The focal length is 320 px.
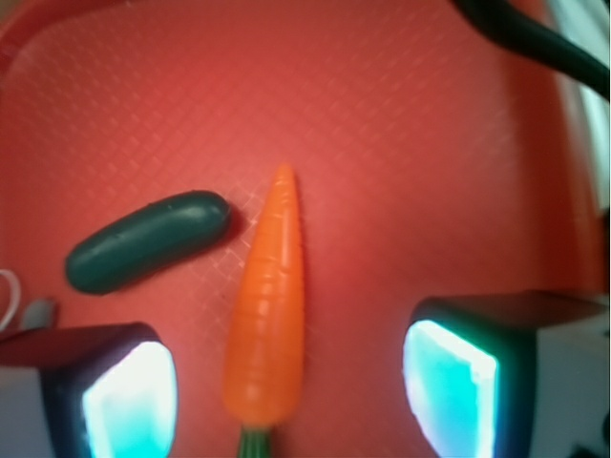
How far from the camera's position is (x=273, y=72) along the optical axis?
0.474 feet

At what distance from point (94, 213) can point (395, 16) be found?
0.170 metres

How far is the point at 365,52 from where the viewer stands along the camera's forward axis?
0.465ft

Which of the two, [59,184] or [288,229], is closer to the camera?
[288,229]

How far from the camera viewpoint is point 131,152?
14.7 centimetres

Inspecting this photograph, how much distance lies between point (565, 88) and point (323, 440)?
0.602 feet

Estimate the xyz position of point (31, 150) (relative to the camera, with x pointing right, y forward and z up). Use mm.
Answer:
(-134, 152, 43)

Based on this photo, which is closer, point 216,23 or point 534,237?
point 534,237

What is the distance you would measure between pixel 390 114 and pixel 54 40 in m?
0.184

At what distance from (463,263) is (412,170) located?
45 mm

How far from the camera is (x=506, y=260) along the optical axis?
0.418 feet

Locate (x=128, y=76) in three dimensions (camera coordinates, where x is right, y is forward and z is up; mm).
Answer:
(-81, 151, 78)

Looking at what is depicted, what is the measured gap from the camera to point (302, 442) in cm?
12.8

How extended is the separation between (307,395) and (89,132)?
161 mm

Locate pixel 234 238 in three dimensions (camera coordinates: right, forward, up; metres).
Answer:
(-0.024, 0.139, -0.002)

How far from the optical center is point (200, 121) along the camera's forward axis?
145 mm

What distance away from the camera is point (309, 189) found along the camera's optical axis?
0.452 ft

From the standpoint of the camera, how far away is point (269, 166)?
5.52 inches

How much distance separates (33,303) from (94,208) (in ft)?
0.176

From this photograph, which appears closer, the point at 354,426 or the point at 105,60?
the point at 354,426

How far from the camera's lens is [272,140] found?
14.1cm
